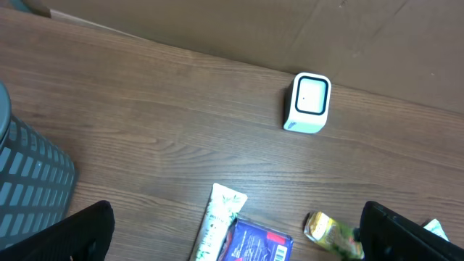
how far sideways is the grey basket seen at column 38, row 171 from the tool tip
In inches, please. -> left by 11.0 inches
How far left/right, up/down and in/out from the fingertips is the purple packet seen at column 255, row 243? In inches, please. -> right by 1.7 inches; down by 12.2 inches; forward by 9.0 inches
how far ahead of the gripper tips is the grey basket seen at column 38, row 171 along its axis
In inches, please. -> 8.0 inches
